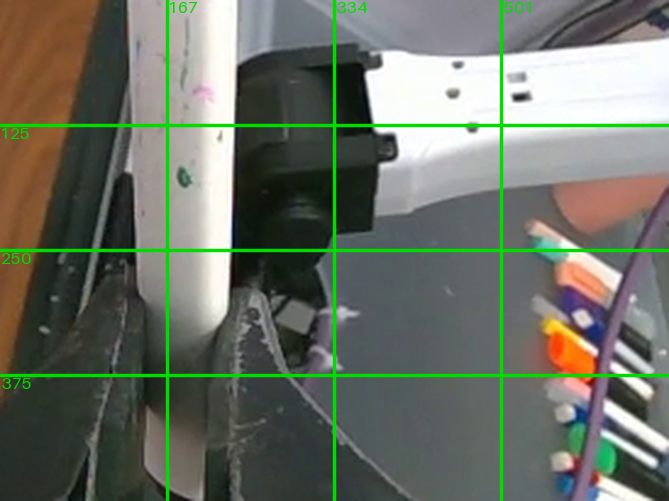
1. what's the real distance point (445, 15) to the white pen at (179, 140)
68.7 cm
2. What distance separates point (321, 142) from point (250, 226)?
5.2 cm
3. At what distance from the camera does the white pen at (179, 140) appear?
11.2 cm
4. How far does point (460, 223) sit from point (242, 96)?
33.0 cm
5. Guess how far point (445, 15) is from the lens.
76.7 cm
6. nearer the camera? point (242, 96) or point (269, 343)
Point (269, 343)
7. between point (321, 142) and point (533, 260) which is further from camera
Point (533, 260)
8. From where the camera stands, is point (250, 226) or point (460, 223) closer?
Point (250, 226)
